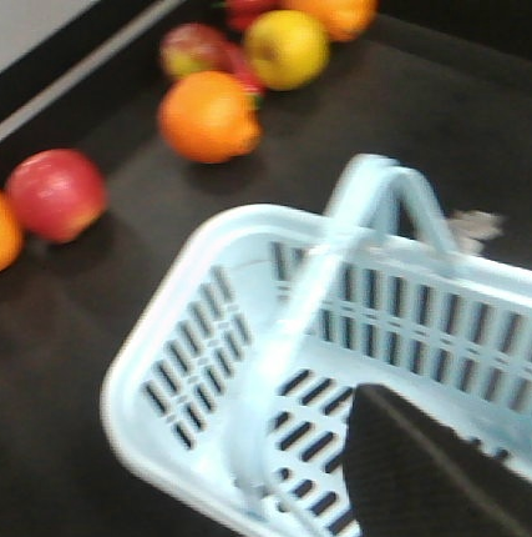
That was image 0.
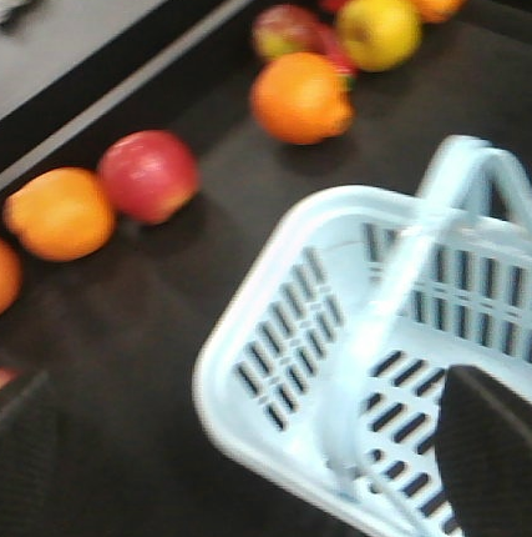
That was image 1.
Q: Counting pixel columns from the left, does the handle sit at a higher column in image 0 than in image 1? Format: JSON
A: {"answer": "no"}
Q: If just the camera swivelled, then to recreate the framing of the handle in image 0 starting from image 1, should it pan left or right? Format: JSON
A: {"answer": "right"}
